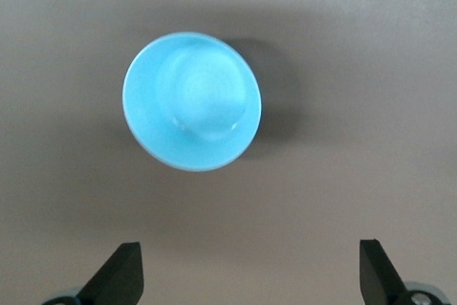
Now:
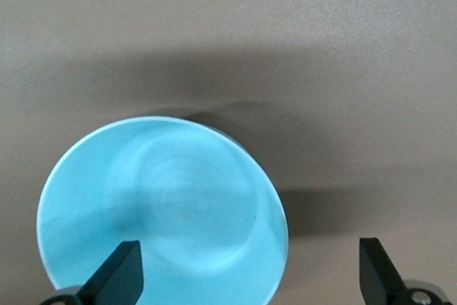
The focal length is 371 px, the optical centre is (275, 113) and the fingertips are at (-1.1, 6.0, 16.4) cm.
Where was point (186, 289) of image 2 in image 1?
[193, 141]
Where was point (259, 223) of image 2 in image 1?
[245, 116]
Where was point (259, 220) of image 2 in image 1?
[245, 114]
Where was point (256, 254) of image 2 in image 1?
[238, 132]
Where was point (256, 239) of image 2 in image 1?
[239, 124]
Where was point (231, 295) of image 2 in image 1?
[218, 149]
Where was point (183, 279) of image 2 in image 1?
[191, 134]
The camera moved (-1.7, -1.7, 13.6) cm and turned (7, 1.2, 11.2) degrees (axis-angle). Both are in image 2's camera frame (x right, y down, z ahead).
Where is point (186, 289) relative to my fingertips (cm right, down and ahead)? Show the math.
Same point in image 1: (193, 141)
Lens distortion: small
Without the rotation = (193, 141) rotated by (-7, -1.2, -11.2) degrees = (195, 204)
Parallax in y = 204 - 289 = -85 px
Pixels from centre = 204 - 113 = 91 px
Depth = (focal length × move down - pixels from centre × move ahead) / parallax = (371 × (-1.7) - 91 × 13.6) / (-85) = (-630.7 - 1237.6) / (-85) = -1868.3 / (-85) = 22.0 cm
Right of the camera = (x - centre x) × depth / focal length = (186 - 275) × 22.0 / 371 = -5.3 cm
Down from the camera = (y - centre y) × depth / focal length = (289 - 113) × 22.0 / 371 = 10.4 cm
Offset = (right, down, depth) - fingertips = (-5.3, 10.4, 22.0) - (-1.1, 6.0, 16.4) = (-4.2, 4.4, 5.6) cm
Between the fingers? no
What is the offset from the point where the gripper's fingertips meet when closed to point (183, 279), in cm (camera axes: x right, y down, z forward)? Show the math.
Same point in image 1: (191, 134)
Lens distortion: small
Without the rotation = (191, 134) rotated by (-7, -1.2, -11.2) degrees = (192, 197)
Parallax in y = 197 - 279 = -82 px
Pixels from centre = 197 - 113 = 84 px
Depth = (focal length × move down - pixels from centre × move ahead) / parallax = (371 × (-1.7) - 84 × 13.6) / (-82) = (-630.7 - 1142.4) / (-82) = -1773.1 / (-82) = 21.6 cm
Right of the camera = (x - centre x) × depth / focal length = (183 - 275) × 21.6 / 371 = -5.4 cm
Down from the camera = (y - centre y) × depth / focal length = (279 - 113) × 21.6 / 371 = 9.7 cm
Offset = (right, down, depth) - fingertips = (-5.4, 9.7, 21.6) - (-1.1, 6.0, 16.4) = (-4.3, 3.7, 5.2) cm
Between the fingers? no
